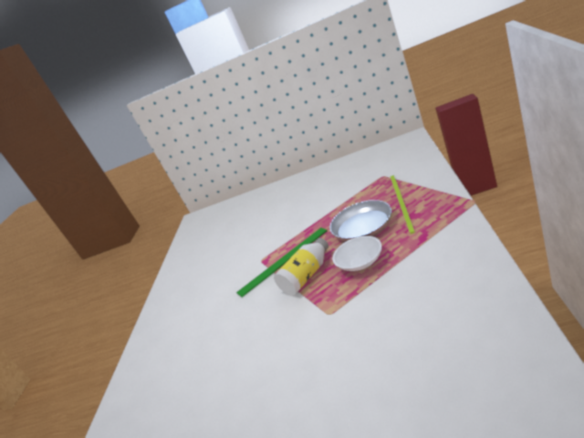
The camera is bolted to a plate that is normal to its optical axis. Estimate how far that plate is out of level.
approx. 63 degrees

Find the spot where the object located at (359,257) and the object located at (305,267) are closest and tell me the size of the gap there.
approx. 3cm

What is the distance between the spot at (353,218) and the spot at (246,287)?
approx. 29cm

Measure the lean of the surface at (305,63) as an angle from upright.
approx. 0 degrees

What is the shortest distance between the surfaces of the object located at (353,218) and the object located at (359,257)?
approx. 1cm

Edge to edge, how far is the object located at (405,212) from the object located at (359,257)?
approx. 7cm

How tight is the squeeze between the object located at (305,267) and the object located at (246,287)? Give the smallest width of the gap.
approx. 6cm

